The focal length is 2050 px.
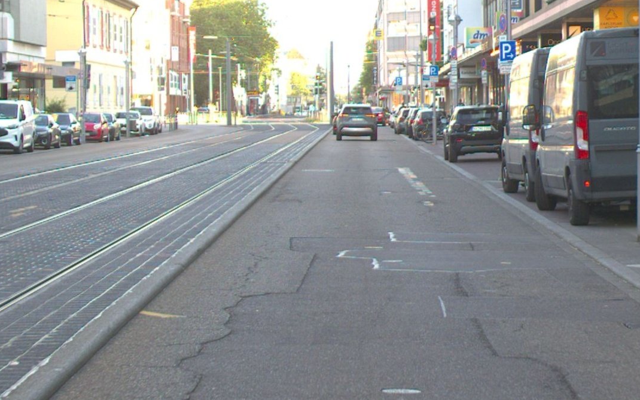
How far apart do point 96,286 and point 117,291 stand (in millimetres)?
619

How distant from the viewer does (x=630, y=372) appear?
11965mm

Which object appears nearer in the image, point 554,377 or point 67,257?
point 554,377

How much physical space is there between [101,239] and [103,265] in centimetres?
329

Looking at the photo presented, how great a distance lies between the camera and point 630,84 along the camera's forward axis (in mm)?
25228

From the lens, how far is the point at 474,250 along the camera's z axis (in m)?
21.9

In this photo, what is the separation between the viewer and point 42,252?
2041 centimetres

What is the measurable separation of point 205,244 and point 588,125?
6.82 metres

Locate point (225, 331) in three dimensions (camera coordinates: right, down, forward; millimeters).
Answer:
(-633, 878, 13829)

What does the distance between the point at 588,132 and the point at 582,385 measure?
14.7m

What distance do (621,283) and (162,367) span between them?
728 cm

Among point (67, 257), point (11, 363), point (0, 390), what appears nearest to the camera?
point (0, 390)

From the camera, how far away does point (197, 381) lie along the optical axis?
37.7 feet

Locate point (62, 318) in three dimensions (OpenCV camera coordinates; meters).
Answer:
(-1.75, 0.80, 14.01)

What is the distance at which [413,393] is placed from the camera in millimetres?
11140

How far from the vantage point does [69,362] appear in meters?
11.5

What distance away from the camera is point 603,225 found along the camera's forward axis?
2576 cm

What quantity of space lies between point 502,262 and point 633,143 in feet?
18.6

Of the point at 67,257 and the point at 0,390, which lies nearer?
the point at 0,390

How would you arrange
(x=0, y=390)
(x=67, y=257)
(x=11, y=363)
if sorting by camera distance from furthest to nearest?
(x=67, y=257)
(x=11, y=363)
(x=0, y=390)

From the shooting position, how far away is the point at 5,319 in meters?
14.0

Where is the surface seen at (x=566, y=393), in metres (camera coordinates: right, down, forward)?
(1.34, 1.05, 11.17)
